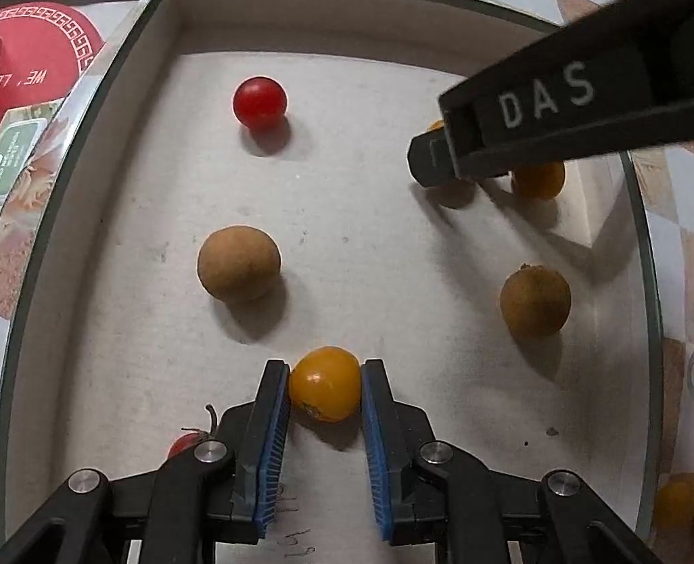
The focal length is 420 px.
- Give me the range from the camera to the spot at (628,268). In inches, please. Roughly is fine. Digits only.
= 5
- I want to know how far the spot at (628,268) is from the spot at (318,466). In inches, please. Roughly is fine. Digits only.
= 5
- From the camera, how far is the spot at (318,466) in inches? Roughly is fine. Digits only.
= 5
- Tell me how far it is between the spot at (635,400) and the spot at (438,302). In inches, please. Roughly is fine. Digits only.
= 3
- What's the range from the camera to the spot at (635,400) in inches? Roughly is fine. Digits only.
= 5
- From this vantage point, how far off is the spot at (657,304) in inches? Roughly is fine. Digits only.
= 5
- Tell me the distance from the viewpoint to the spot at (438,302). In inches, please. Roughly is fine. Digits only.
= 6
